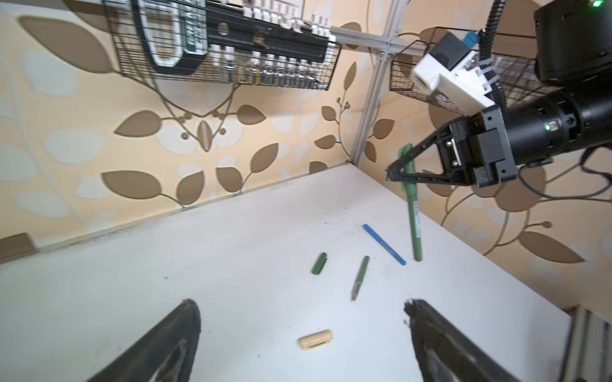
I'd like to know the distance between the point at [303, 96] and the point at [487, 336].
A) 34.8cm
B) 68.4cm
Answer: B
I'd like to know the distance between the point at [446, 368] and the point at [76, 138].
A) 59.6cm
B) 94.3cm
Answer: A
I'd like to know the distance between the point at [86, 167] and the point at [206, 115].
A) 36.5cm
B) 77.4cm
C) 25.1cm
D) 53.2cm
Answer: C
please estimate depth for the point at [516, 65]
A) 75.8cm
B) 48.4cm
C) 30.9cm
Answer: B
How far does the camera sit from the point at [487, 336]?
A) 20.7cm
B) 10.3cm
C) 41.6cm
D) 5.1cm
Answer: C
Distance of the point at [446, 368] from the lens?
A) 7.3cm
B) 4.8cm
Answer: A
